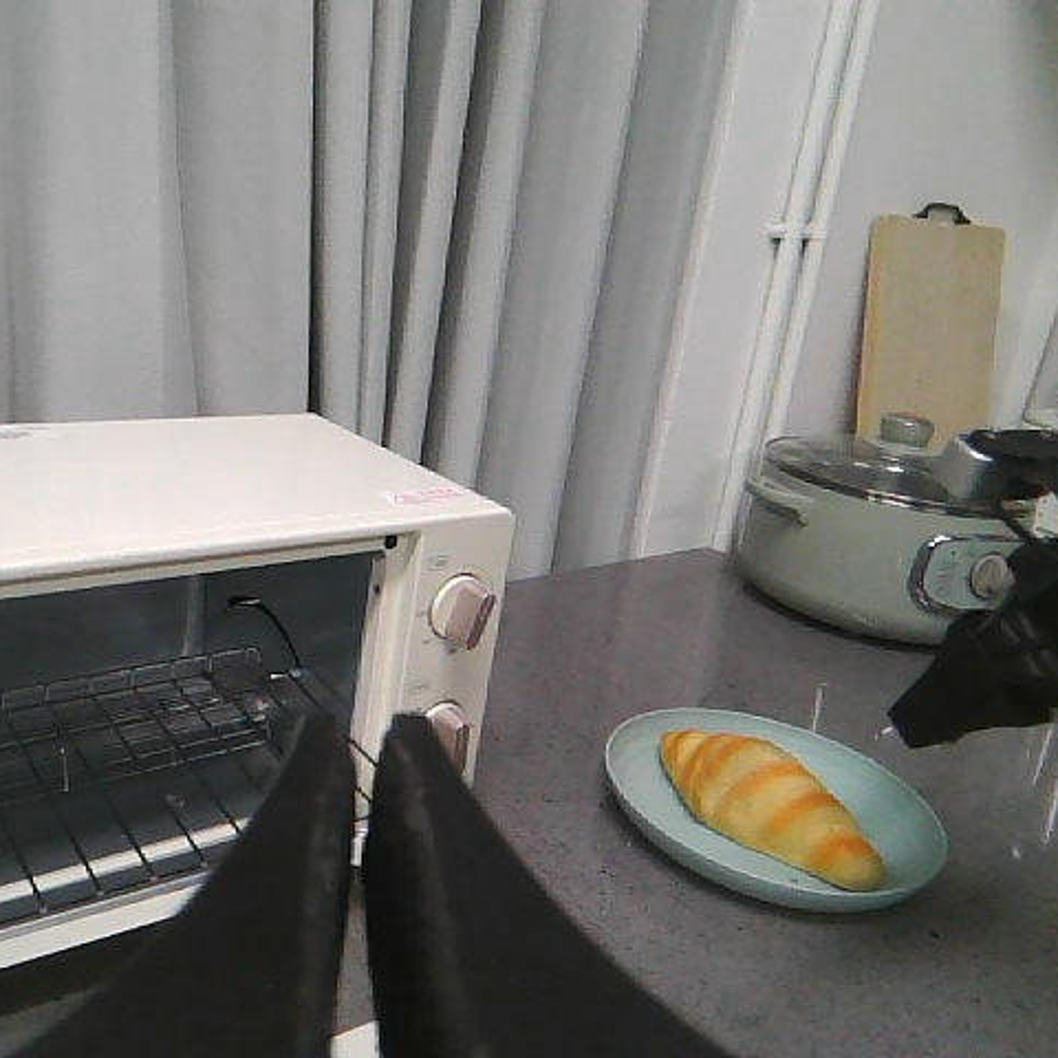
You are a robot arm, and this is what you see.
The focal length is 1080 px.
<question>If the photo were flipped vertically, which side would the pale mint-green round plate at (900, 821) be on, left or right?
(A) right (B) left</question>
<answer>A</answer>
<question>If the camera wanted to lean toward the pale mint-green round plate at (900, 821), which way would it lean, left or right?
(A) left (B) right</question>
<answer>B</answer>
